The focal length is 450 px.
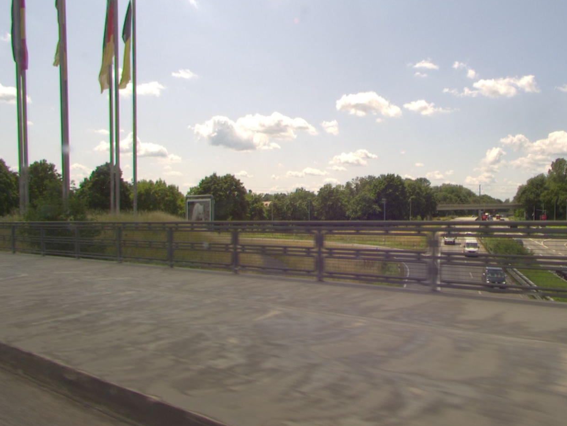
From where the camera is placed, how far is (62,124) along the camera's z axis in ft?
116

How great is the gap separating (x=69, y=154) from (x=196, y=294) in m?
39.6

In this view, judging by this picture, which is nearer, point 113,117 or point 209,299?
point 209,299

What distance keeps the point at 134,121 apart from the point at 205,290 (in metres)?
35.9

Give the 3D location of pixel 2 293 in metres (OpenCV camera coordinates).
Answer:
(-4.69, 1.31, 8.36)

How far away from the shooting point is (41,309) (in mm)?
6891

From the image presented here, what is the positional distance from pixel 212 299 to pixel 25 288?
398cm

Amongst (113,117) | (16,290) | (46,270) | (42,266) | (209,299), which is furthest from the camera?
(113,117)

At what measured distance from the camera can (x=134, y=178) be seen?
1606 inches

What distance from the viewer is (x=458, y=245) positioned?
6.32 m

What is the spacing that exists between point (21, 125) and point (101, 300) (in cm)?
3388

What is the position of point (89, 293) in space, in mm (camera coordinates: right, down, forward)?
(-3122, 1276, 7876)

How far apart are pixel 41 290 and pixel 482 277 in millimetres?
7414

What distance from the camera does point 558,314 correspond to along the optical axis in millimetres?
28786

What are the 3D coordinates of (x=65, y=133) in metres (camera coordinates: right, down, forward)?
(-15.53, -5.54, 35.17)

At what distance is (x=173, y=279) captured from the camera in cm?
910

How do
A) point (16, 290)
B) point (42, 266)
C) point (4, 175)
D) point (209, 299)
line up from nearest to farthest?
point (209, 299)
point (16, 290)
point (42, 266)
point (4, 175)

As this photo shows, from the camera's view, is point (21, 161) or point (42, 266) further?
point (21, 161)

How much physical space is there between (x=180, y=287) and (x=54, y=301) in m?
1.83

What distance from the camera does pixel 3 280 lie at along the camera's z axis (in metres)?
9.92

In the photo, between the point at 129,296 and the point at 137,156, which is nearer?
the point at 129,296

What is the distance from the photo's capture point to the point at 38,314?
6.54 metres

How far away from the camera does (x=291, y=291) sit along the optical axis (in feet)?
23.6
